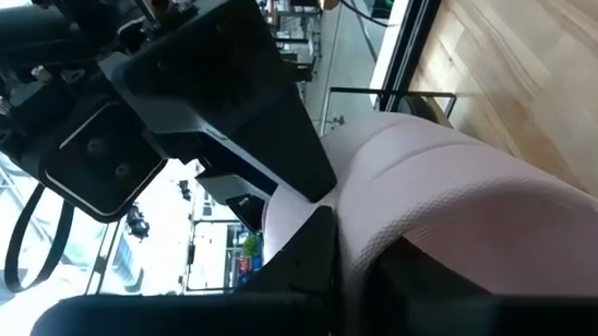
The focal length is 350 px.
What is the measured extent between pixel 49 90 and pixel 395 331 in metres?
0.161

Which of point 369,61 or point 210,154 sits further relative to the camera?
point 369,61

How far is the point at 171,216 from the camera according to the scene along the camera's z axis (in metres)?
4.528

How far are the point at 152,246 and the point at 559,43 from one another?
4.702 m

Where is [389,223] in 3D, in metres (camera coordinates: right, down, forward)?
(0.021, 0.013, 0.081)

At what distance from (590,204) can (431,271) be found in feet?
0.258

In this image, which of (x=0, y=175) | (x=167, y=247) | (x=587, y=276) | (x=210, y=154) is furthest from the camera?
(x=167, y=247)

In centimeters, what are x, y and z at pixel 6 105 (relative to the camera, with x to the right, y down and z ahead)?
(-11.5, -2.5, 14.3)

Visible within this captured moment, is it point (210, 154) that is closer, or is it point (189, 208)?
point (210, 154)

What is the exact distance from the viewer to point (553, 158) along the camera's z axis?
0.318 metres

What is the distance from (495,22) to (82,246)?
361.1cm

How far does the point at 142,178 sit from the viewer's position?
0.576ft

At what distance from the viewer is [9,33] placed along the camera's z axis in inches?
5.34

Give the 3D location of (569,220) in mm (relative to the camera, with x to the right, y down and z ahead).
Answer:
(91, 18, 114)

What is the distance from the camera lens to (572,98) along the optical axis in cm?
29.8

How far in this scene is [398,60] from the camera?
0.648 m

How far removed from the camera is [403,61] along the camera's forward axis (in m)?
0.628

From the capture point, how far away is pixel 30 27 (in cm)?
13.8

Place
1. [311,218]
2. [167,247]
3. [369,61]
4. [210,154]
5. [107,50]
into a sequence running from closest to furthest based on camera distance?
1. [311,218]
2. [107,50]
3. [210,154]
4. [369,61]
5. [167,247]

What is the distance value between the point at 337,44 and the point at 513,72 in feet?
16.089

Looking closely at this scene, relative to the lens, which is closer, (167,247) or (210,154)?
(210,154)

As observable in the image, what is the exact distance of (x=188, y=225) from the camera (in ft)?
14.763

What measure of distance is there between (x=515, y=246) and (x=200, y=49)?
0.134 meters
